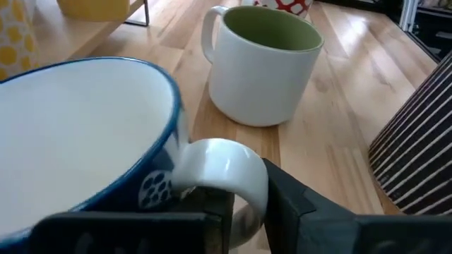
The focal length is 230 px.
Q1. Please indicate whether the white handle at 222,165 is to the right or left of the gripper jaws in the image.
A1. Left.

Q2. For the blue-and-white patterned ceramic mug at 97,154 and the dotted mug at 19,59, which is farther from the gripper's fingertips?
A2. The dotted mug.

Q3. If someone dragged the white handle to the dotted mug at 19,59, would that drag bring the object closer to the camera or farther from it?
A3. Farther.

